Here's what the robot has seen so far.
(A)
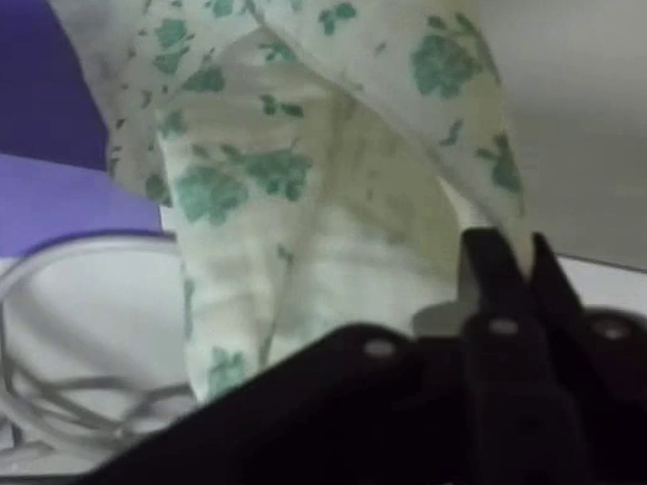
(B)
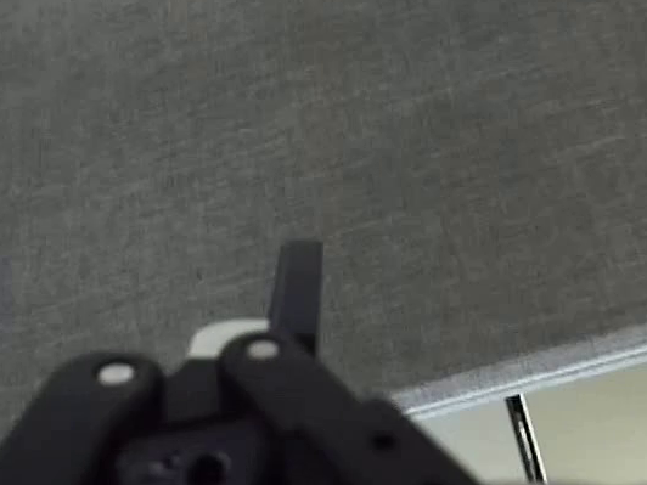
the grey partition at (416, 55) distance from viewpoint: 0.470 m
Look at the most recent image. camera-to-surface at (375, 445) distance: 0.095 m
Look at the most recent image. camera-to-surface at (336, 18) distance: 0.498 m
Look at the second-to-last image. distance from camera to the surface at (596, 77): 0.437 m
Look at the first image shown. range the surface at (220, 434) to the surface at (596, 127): 0.387 m
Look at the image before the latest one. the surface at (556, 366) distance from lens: 0.127 m
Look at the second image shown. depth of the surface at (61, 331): 0.477 m
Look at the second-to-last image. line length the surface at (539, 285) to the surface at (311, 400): 0.052 m
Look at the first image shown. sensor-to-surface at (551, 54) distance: 0.430 m
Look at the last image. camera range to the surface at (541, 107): 0.435 m
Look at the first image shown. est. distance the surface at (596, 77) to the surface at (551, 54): 0.027 m
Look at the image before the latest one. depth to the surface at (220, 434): 0.103 m
